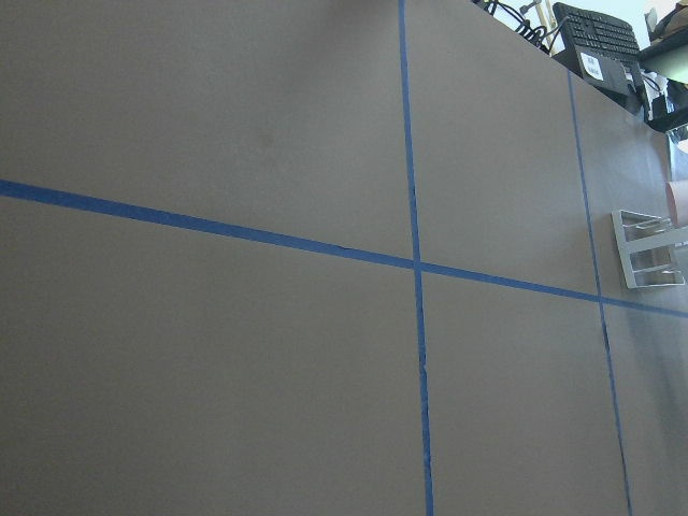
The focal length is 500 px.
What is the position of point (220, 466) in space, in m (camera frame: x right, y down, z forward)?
(-0.086, 0.143, 0.349)

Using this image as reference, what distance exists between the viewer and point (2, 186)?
11.91 inches

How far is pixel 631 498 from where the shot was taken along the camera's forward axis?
0.690 meters

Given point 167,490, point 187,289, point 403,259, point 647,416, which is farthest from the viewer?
point 647,416

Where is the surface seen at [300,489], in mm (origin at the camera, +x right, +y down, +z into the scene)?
(-34, 175, 383)

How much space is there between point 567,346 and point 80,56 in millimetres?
631

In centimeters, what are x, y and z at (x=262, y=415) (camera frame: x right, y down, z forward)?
(-6.1, 11.6, 37.6)

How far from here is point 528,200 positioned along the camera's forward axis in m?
0.682

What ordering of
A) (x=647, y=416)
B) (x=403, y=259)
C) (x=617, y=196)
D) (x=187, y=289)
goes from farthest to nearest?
(x=617, y=196), (x=647, y=416), (x=403, y=259), (x=187, y=289)

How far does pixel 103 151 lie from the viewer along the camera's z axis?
0.344m

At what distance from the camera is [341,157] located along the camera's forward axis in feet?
1.583

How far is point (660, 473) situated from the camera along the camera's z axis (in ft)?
2.486

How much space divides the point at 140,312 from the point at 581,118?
2.591 ft

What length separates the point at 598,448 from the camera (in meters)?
0.662

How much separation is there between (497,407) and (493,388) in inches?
0.82

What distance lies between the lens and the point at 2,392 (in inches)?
11.08

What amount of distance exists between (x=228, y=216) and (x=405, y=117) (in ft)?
0.852

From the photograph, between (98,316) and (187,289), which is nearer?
(98,316)

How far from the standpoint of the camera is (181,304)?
355mm

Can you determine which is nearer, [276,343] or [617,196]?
[276,343]

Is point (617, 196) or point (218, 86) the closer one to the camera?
point (218, 86)

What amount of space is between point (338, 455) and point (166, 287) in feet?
0.636

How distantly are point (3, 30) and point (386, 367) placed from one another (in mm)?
385
